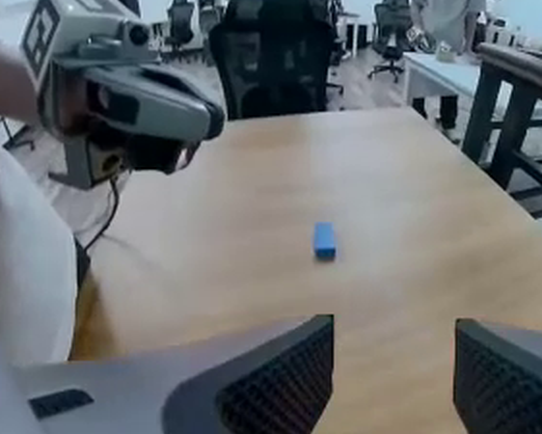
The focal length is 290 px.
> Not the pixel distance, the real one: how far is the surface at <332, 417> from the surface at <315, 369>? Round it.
~10 in.
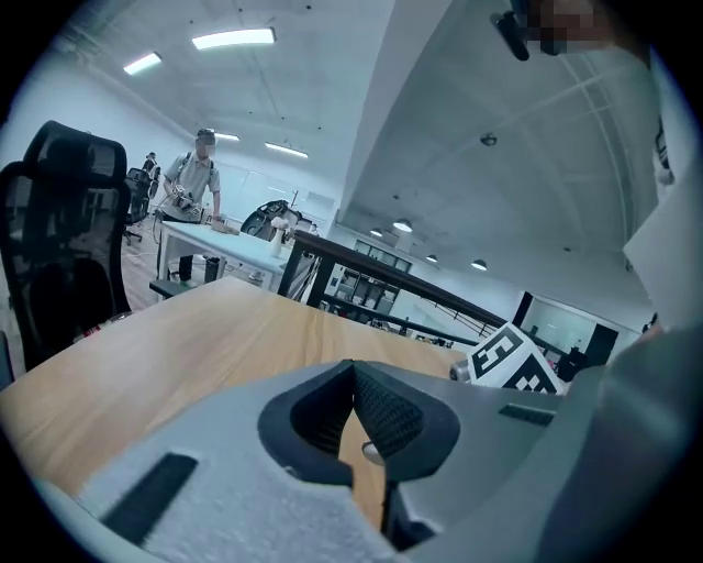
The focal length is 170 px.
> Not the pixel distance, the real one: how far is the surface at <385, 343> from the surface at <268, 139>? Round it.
~223 in.
